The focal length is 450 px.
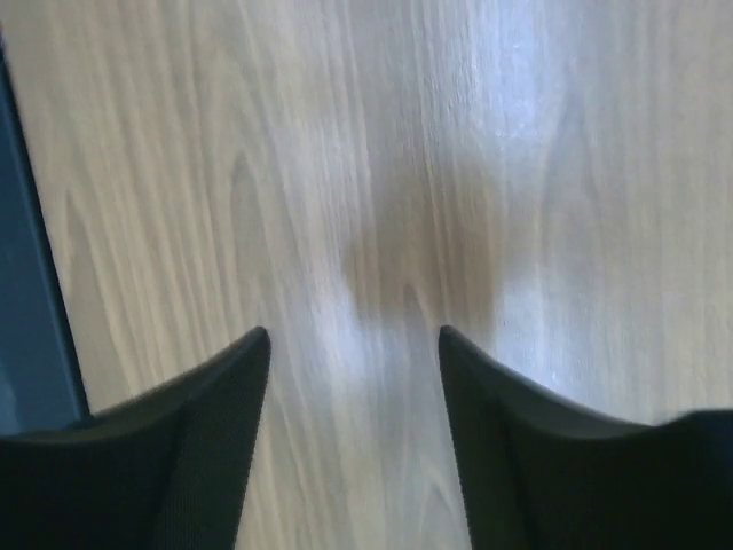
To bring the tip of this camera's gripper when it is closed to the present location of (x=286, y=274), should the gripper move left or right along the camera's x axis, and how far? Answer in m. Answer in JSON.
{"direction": "left", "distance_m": 0.031}

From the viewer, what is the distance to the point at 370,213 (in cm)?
19.0

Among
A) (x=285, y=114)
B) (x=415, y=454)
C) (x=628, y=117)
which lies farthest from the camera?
(x=415, y=454)

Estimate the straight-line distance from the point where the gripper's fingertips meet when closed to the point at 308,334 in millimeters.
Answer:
63

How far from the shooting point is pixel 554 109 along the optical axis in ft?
0.552

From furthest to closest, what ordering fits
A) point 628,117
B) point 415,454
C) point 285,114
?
point 415,454 → point 285,114 → point 628,117

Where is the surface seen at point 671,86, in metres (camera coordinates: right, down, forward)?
(0.108, -0.068, 0.159)

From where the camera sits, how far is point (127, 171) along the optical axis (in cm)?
20.9

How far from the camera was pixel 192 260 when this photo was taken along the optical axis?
0.212 m

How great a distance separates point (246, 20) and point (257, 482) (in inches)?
8.57

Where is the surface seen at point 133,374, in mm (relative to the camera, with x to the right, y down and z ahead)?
(-123, 50, 232)

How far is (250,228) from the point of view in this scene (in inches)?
7.97

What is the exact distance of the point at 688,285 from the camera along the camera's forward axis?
17.2cm

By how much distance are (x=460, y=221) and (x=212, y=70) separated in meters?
0.124

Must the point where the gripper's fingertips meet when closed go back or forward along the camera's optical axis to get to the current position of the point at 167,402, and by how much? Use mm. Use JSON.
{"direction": "back", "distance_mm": 62}

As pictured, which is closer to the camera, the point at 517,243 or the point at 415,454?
the point at 517,243

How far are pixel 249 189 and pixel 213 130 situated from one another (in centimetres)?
3.0

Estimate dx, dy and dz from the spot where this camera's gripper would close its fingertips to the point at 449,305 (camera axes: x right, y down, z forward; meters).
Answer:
(0.040, -0.008, 0.043)

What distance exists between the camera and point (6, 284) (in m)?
0.236

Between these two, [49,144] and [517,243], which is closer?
[517,243]

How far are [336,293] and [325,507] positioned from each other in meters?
0.112

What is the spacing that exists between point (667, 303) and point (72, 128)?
27.1cm

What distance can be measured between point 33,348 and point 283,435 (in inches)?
5.78

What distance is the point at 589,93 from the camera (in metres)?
0.165

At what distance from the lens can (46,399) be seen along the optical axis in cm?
24.7

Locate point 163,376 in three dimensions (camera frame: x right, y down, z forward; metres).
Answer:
(-0.106, 0.051, 0.229)

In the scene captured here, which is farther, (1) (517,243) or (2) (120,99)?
(2) (120,99)
